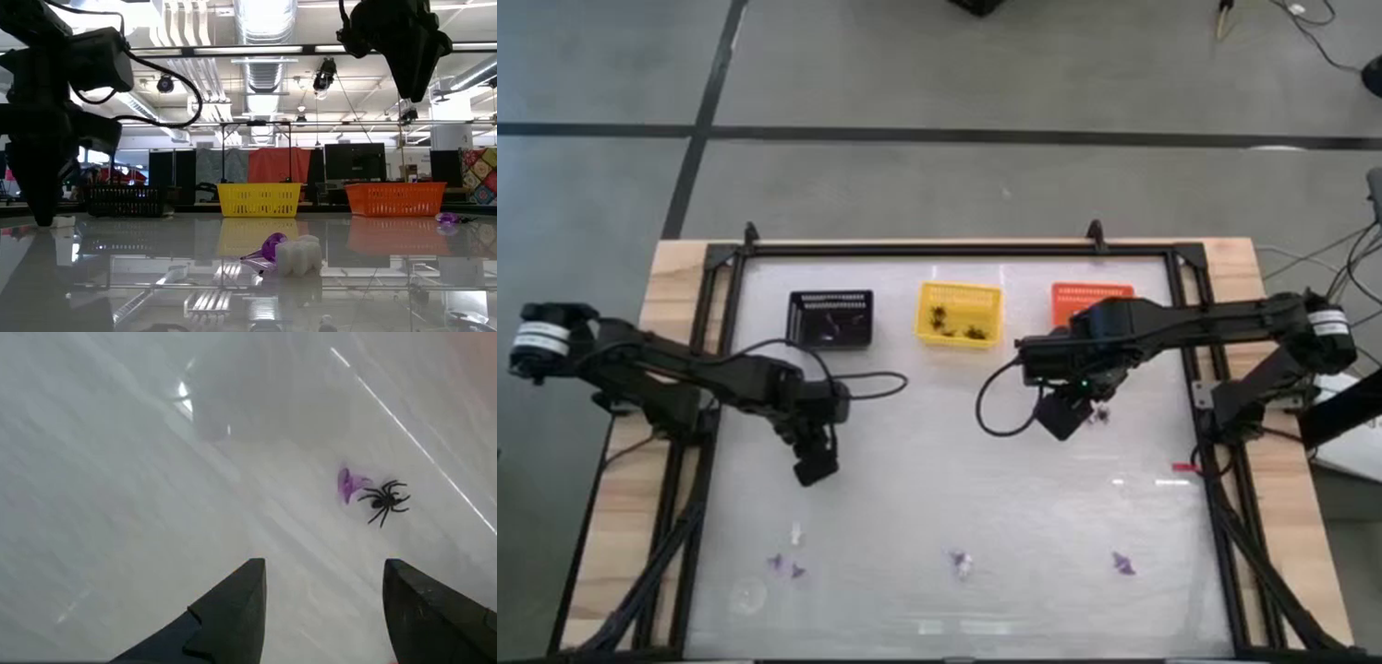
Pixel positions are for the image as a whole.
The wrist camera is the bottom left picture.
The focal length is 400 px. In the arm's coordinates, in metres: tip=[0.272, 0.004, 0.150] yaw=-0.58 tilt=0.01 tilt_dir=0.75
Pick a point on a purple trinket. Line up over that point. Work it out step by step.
Purple trinket: at (350, 484)
Going straight down, the gripper lands at: (311, 460)
Offset right in the image: about 0.026 m
Offset up in the image: about -0.015 m
Image right, in the arm's axes = (cos(yaw), sin(yaw)) = (cos(-0.58), sin(-0.58)) = (0.836, -0.548)
Image up, in the arm's axes = (-sin(yaw), cos(yaw)) = (0.548, 0.836)
Move = offset right * image right + offset up * image up = 0.026 * (0.836, -0.548) + (-0.015) * (0.548, 0.836) = (0.014, -0.027) m
Target = tip + move = (0.272, 0.004) + (0.014, -0.027) = (0.286, -0.023) m
Length of the move = sqrt(0.014^2 + (-0.027)^2) = 0.030 m
Lined up already (within 0.02 m)? 0.030 >= 0.02, so no
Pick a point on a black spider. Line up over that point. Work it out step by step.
Black spider: at (383, 501)
Going straight down, the gripper lands at: (311, 460)
Offset right in the image: about 0.048 m
Offset up in the image: about -0.028 m
Image right, in the arm's axes = (cos(yaw), sin(yaw)) = (cos(-0.58), sin(-0.58)) = (0.836, -0.548)
Image up, in the arm's axes = (-sin(yaw), cos(yaw)) = (0.548, 0.836)
Move = offset right * image right + offset up * image up = 0.048 * (0.836, -0.548) + (-0.028) * (0.548, 0.836) = (0.025, -0.050) m
Target = tip + move = (0.272, 0.004) + (0.025, -0.050) = (0.297, -0.046) m
Length of the move = sqrt(0.025^2 + (-0.050)^2) = 0.056 m
Lined up already (within 0.02 m)? 0.056 >= 0.02, so no
